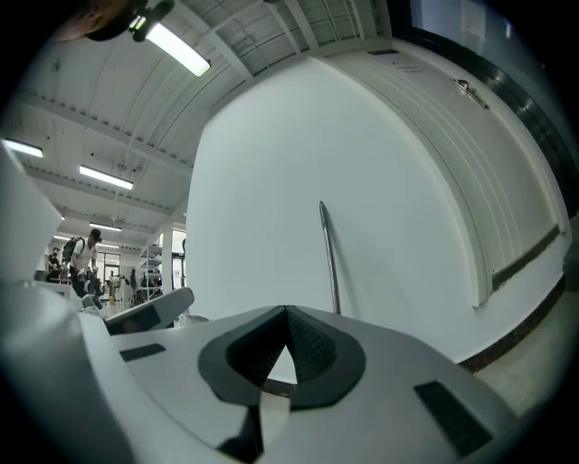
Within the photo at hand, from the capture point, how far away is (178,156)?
6.851ft

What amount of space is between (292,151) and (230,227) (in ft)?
1.642

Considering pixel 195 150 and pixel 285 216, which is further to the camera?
pixel 195 150

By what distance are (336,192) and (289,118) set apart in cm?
60.5

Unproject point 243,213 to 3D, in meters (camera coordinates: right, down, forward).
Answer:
(-0.226, -0.105, 0.661)

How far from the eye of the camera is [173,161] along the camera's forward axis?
2050 mm

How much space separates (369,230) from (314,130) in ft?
1.811

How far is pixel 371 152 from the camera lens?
1.453 feet

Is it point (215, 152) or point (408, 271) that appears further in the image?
point (215, 152)

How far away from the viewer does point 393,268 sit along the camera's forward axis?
352 mm

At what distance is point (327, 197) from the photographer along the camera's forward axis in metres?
0.490

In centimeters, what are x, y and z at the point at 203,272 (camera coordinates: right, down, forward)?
(-52.0, 22.9, 73.2)

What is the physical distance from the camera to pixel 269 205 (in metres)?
0.600

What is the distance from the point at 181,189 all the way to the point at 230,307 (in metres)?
3.798

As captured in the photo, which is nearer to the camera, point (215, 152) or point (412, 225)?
point (412, 225)

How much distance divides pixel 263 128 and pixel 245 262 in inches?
33.09

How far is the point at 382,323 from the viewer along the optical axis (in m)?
0.328

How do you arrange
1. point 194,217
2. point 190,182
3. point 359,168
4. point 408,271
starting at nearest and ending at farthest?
point 408,271, point 359,168, point 194,217, point 190,182

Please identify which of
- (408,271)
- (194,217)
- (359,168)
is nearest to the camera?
(408,271)

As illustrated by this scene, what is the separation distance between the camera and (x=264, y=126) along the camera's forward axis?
758 millimetres

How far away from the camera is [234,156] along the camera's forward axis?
81.6 cm

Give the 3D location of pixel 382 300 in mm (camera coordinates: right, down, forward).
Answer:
(285, 202, 346)

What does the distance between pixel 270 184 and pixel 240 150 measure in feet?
1.454
